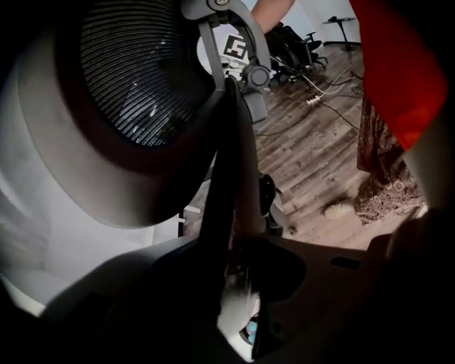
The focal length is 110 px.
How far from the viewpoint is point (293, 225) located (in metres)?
0.79

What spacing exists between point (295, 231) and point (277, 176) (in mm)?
560

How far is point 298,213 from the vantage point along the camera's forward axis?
79.3 cm

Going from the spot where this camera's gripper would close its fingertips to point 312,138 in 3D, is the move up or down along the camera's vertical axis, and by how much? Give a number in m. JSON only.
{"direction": "up", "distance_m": 0.491}

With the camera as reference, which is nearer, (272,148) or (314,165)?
(314,165)

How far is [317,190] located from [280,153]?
577mm

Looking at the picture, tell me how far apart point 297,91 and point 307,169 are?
1441mm

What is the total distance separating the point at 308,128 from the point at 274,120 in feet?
1.90

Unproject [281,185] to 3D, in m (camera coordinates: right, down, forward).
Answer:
(0.532, 0.049, 0.996)

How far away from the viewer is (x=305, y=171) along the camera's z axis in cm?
87.2

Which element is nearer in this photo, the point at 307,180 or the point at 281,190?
the point at 307,180

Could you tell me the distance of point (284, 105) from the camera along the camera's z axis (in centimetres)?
133.7

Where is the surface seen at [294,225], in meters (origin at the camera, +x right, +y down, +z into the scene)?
(0.562, 0.375, 0.774)

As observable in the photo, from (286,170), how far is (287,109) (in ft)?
3.35

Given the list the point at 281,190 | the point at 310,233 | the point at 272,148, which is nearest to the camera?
the point at 310,233

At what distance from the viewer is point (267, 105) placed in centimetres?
163.9

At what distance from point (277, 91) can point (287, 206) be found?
6.994 ft

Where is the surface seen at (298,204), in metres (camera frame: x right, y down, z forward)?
(0.610, 0.208, 0.816)

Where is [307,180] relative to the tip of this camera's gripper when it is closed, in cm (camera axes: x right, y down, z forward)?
(70.9, -5.4, 71.3)

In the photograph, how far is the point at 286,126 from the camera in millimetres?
1193

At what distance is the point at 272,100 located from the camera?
158.5 centimetres

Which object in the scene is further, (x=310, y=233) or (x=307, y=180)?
(x=307, y=180)

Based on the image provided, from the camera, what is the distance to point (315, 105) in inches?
37.98

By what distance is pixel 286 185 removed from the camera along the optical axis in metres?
0.96

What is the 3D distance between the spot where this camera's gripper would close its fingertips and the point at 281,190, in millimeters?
1014

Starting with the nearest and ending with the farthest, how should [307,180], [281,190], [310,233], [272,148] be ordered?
[310,233], [307,180], [281,190], [272,148]
